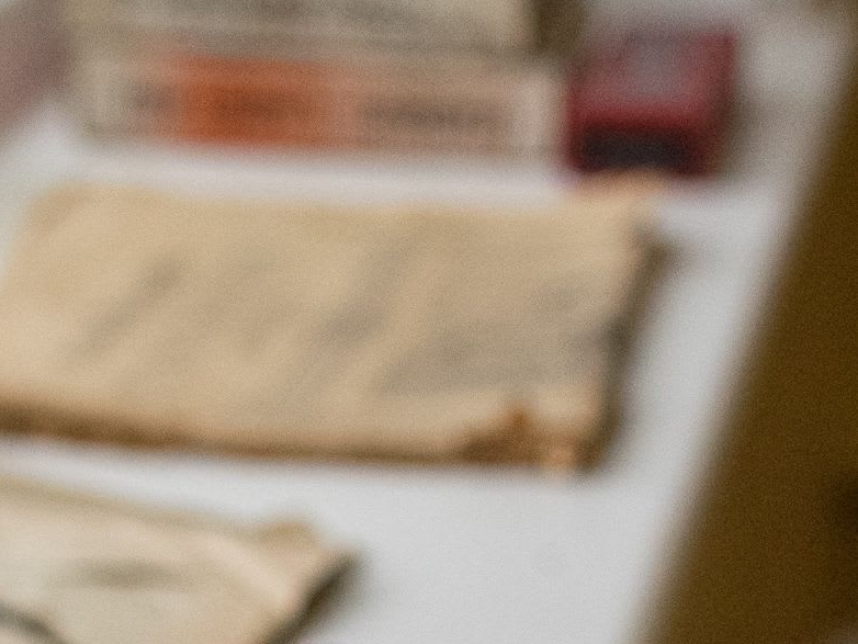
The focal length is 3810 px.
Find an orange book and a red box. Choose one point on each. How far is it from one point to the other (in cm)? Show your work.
Orange book: at (320, 100), depth ≈ 158.6 cm
Red box: at (652, 100), depth ≈ 153.5 cm
Gap in the image plane ≈ 13.0 cm
Depth gap = 158.6 - 153.5 = 5.1 cm
Total distance = √(gap in the image plane² + depth gap²) = √(13.0² + 5.1²) = 14.0 cm
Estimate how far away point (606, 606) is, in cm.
110.9
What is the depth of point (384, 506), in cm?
119.6
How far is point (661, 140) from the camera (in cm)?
153.2
